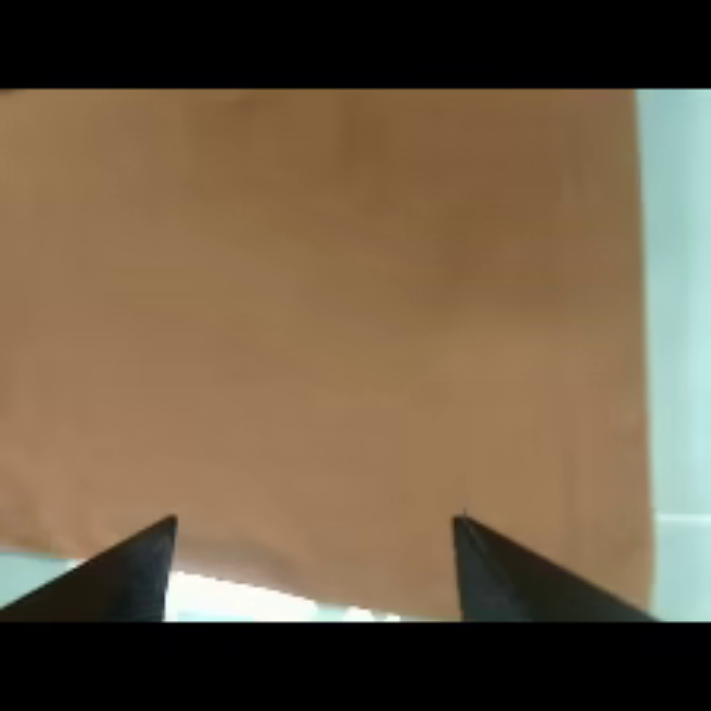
If I'm looking through this camera, how far away is point column 261, row 411?
[A] 0.27 meters [B] 0.96 meters [C] 0.42 meters [D] 0.63 meters
[A] 0.27 meters
Could you check which is nearer to the camera, point column 239, row 176 or point column 322, row 547?
[A] point column 239, row 176 [B] point column 322, row 547
[A] point column 239, row 176
Between point column 290, row 223 and point column 534, row 233, what's closest to the camera?
[A] point column 534, row 233 [B] point column 290, row 223
[A] point column 534, row 233
Which is nearer to us in this shot, point column 623, row 230 or point column 119, row 274?
[A] point column 119, row 274 [B] point column 623, row 230
[B] point column 623, row 230
